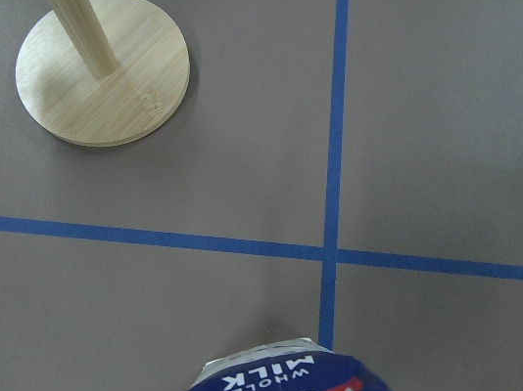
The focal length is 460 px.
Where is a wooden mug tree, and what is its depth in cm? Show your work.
Position in the image: (104, 66)
Endpoints: (21, 46), (188, 60)
Size in pixels = sqrt((188 - 21)**2 + (60 - 46)**2) = 168 px
Actual size ~ 12.7 cm
Distance from the camera = focal length * actual size / size in pixels = 460 * 12.7 / 168 = 34.8 cm
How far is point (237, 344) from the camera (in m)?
0.306
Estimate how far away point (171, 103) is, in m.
0.338
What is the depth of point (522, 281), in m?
0.327
